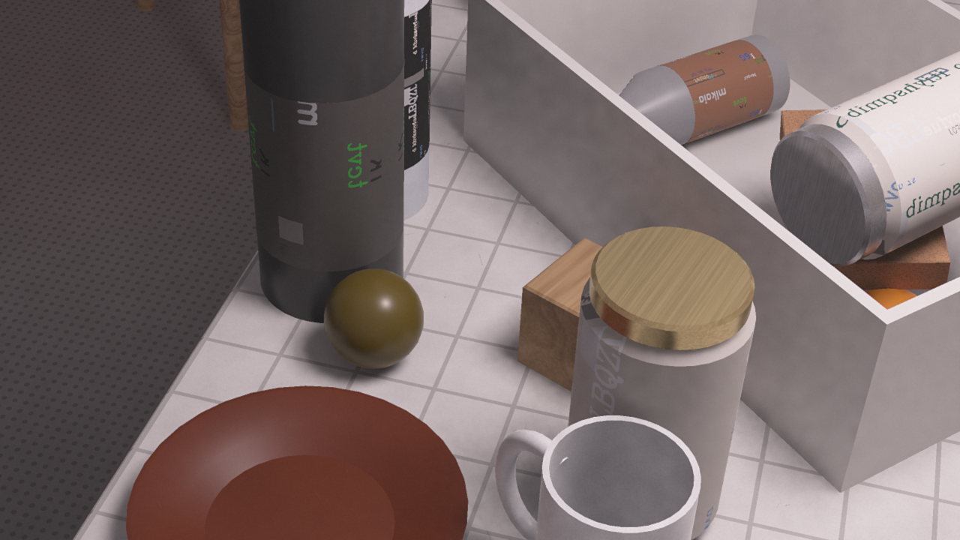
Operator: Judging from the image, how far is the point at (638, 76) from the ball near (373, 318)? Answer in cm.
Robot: 29.8 centimeters
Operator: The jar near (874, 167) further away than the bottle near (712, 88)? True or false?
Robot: false
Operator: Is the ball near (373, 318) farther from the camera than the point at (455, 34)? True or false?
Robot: false
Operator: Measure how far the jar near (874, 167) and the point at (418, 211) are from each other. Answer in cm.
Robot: 31.8 centimeters
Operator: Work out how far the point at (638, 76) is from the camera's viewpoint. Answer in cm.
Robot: 101.3 centimeters
